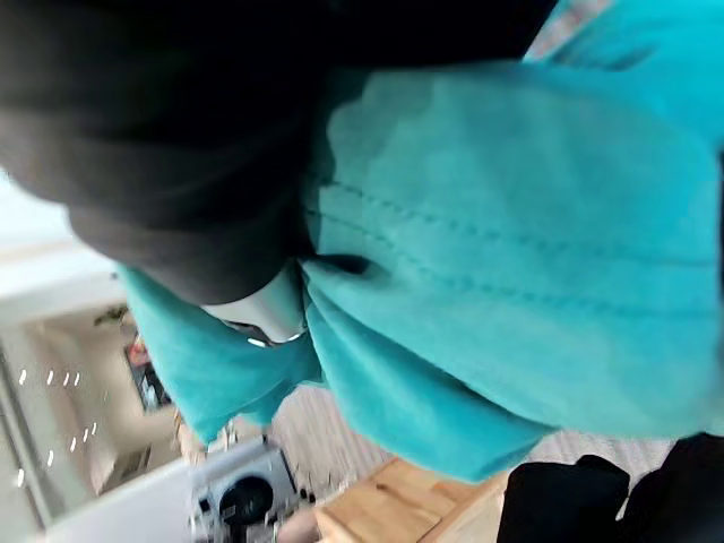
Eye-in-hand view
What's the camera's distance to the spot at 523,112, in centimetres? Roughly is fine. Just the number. 6
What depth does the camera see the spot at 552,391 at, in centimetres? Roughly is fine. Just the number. 7
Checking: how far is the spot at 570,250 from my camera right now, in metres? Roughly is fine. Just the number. 0.07
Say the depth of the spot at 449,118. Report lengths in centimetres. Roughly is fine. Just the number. 6
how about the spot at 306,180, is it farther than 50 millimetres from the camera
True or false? true
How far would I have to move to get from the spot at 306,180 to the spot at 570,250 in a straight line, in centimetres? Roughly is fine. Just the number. 6
